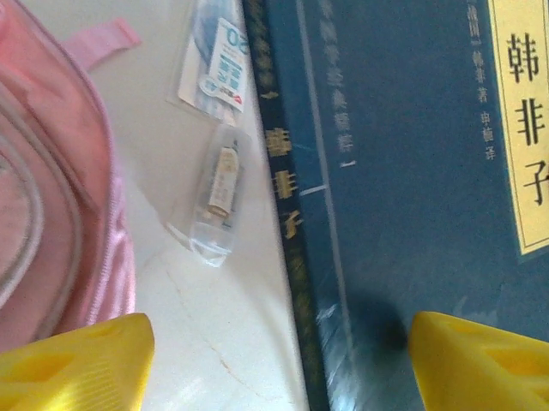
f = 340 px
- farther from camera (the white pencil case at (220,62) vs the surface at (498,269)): the white pencil case at (220,62)
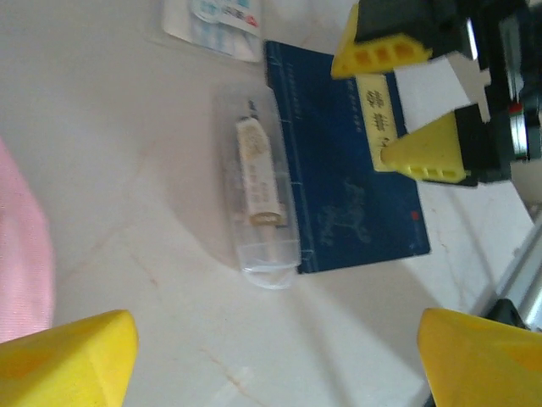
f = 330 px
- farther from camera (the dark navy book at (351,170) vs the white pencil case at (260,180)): the dark navy book
